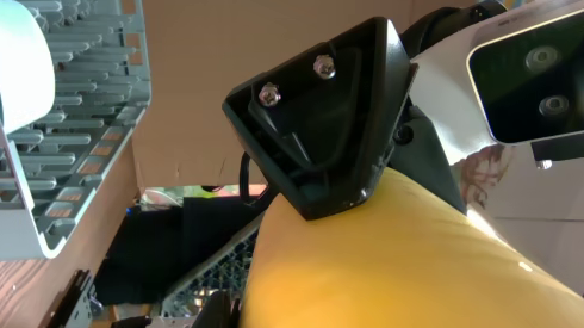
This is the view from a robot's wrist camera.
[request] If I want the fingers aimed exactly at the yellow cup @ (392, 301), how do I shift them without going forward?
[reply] Right by 2.4 centimetres and up by 3.0 centimetres.
